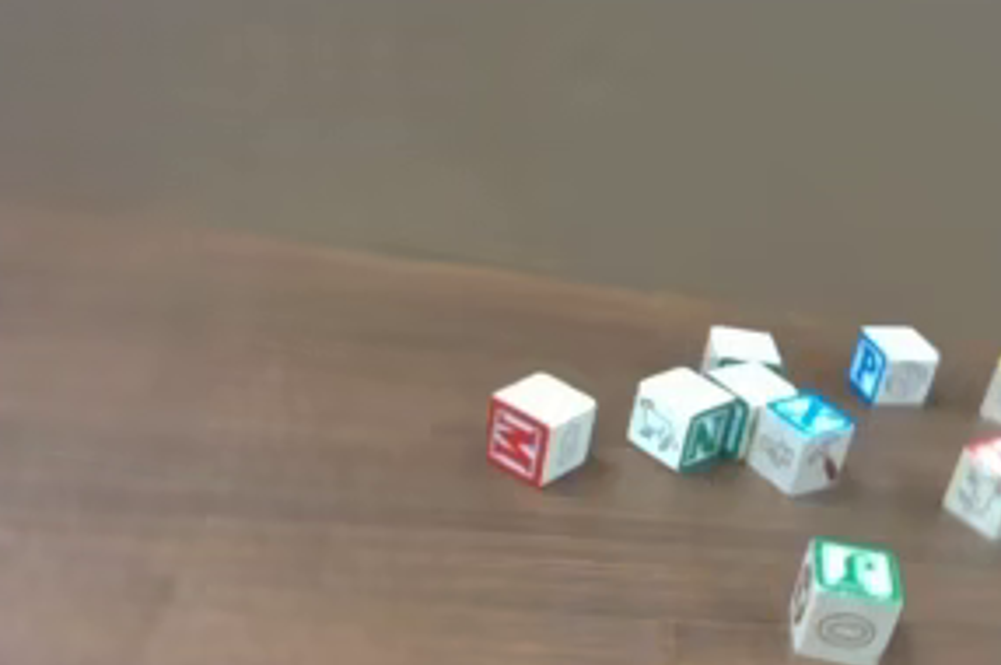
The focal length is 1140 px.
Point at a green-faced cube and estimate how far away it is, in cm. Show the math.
Position in the image: (691, 414)
Edges: (639, 397), (732, 444)
Apparent size = √((732 - 639)² + (444 - 397)²) = 104 px
Actual size ≈ 4.5 cm
Distance = focal length · actual size / apparent size = 1140 · 4.5 / 104 = 49.3 cm
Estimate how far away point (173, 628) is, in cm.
34.3
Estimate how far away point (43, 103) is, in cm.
55.4
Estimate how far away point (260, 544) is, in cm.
38.4
